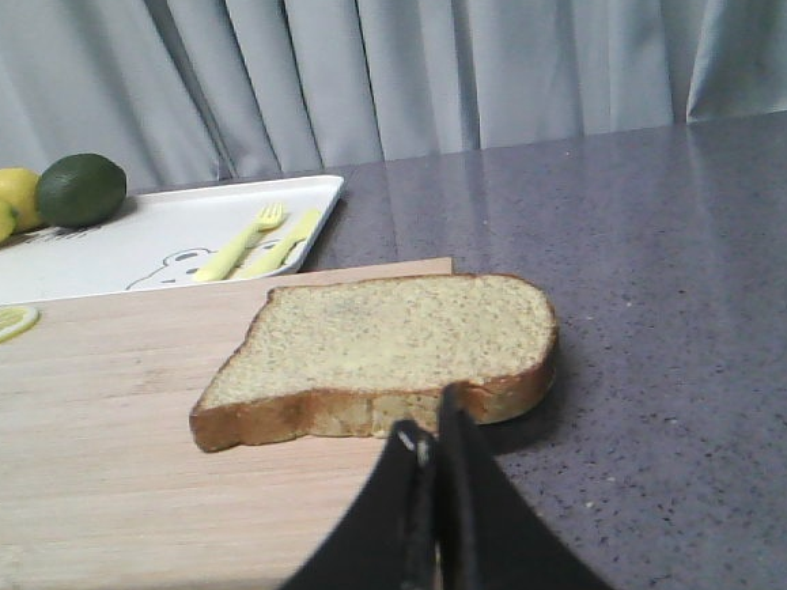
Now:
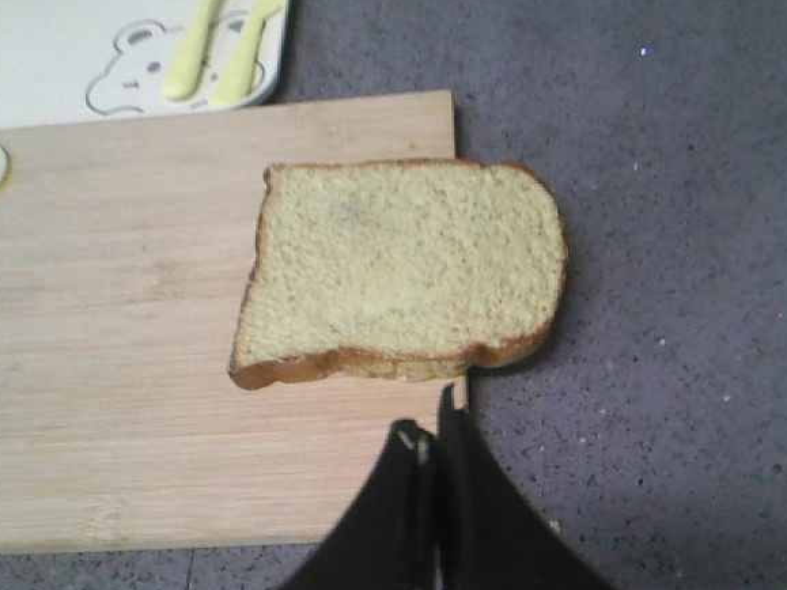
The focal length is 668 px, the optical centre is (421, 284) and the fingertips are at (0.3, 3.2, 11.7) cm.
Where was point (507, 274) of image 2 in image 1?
[494, 337]
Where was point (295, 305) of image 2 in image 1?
[274, 366]
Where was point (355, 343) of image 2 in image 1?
[329, 385]
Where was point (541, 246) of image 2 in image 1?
[530, 320]
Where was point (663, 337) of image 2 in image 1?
[675, 418]
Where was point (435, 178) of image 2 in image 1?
[428, 285]
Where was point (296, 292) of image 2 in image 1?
[278, 358]
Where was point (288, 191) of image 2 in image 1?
[288, 301]
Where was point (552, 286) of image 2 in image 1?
[541, 342]
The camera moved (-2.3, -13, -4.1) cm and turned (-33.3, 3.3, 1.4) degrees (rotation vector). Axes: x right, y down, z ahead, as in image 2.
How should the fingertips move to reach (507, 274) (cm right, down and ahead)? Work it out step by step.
In image 1: (494, 337)
Lens distortion: small
Without the rotation = (494, 337) rotated by (33.3, -3.3, -1.4) degrees = (458, -84)
Shift in y = -84 - 274 = -358 px
Pixels from centre = -84 - 284 = -368 px
Depth = (focal length × move down - pixels from centre × move ahead) / shift = (668 × (-13) - (-368) × (-4.1)) / (-358) = (-8684 - 1508.8) / (-358) = -10192.8 / (-358) = 28.5 cm
Right of the camera = (x - centre x) × depth / focal length = (507 - 421) × 28.5 / 668 = 3.7 cm
Down from the camera = (y - centre y) × depth / focal length = (274 - 284) × 28.5 / 668 = -0.4 cm
Offset = (right, down, depth) - fingertips = (3.7, -0.4, 28.5) - (0.3, 3.2, 11.7) = (3.4, -3.6, 16.8) cm
Would closing now pinch that exact spot? no
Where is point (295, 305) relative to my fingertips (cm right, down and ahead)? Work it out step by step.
In image 1: (274, 366)
Lens distortion: small
Without the rotation = (274, 366) rotated by (33.3, -3.3, -1.4) degrees = (211, -43)
Shift in y = -43 - 305 = -348 px
Pixels from centre = -43 - 284 = -327 px
Depth = (focal length × move down - pixels from centre × move ahead) / shift = (668 × (-13) - (-327) × (-4.1)) / (-348) = (-8684 - 1340.7) / (-348) = -10024.7 / (-348) = 28.8 cm
Right of the camera = (x - centre x) × depth / focal length = (295 - 421) × 28.8 / 668 = -5.4 cm
Down from the camera = (y - centre y) × depth / focal length = (305 - 284) × 28.8 / 668 = 0.9 cm
Offset = (right, down, depth) - fingertips = (-5.4, 0.9, 28.8) - (0.3, 3.2, 11.7) = (-5.7, -2.3, 17.1) cm
Would closing now pinch that exact spot? no
